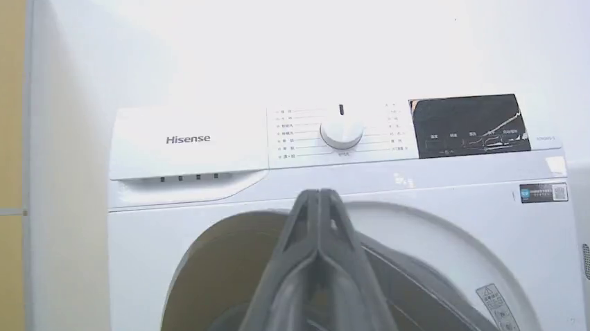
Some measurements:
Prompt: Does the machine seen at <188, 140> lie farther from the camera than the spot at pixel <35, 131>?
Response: no

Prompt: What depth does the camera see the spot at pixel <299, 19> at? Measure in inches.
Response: approximately 37.3 in

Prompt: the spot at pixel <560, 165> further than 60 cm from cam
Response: no

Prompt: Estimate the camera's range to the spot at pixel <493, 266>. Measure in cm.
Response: approximately 41.5 cm

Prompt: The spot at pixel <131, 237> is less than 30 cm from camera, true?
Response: no

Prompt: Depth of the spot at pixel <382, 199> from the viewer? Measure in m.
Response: approximately 0.431 m

